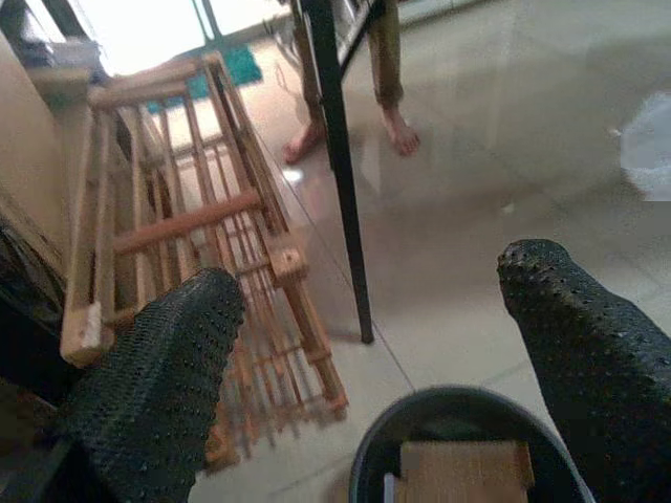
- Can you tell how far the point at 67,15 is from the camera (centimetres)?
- 125.0 cm.
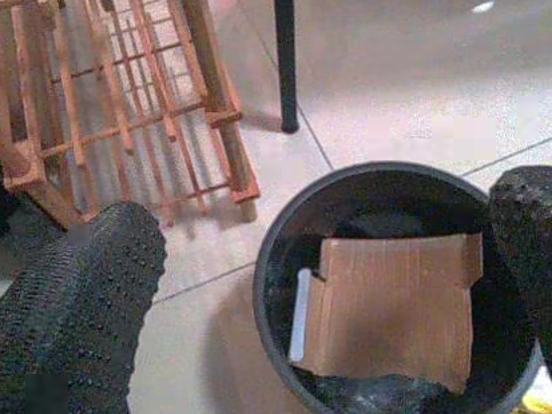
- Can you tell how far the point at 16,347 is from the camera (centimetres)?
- 6.3 cm.
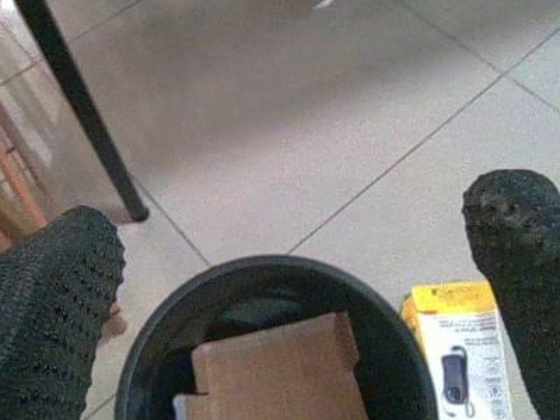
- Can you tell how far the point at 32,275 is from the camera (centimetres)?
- 7.0 cm.
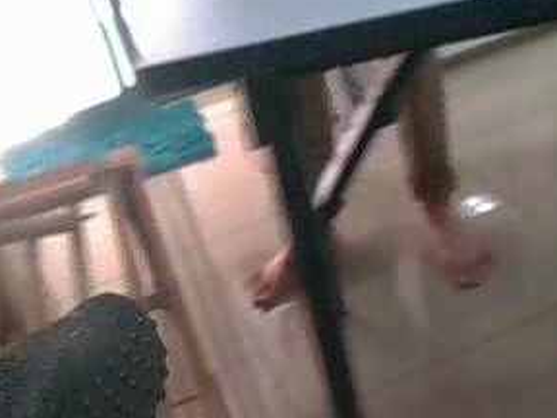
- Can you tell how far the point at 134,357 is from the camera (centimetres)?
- 9.4 cm.
